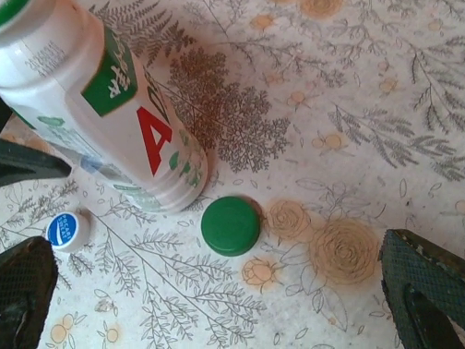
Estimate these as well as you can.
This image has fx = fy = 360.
After a horizontal flip of this photo, the white bottle @ [68, 77] would be on which side of the gripper: left or right? Answer: right
In this photo, which edge of the white bottle @ [68, 77] faces toward the green cap @ [231, 223]: left or right? Answer: right
Would the green cap @ [231, 223] need a longer hook than the white bottle @ [68, 77] to pull it in to the camera? Answer: yes
